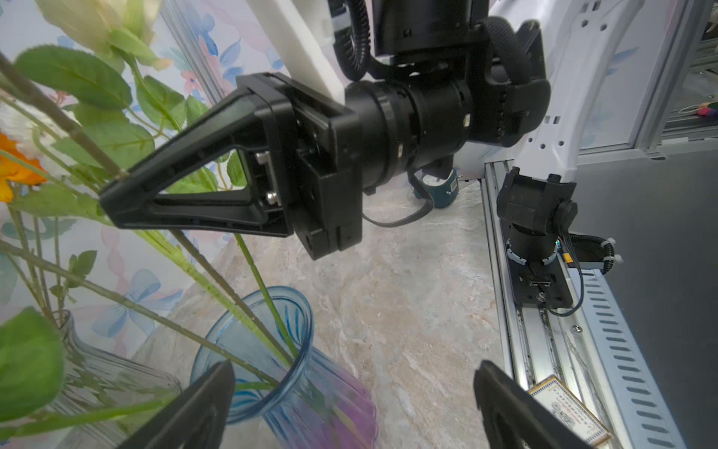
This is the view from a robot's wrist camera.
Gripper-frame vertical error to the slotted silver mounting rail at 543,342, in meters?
down 0.186
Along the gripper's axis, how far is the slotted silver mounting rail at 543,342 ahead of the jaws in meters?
0.170
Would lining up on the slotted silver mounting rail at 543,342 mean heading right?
yes
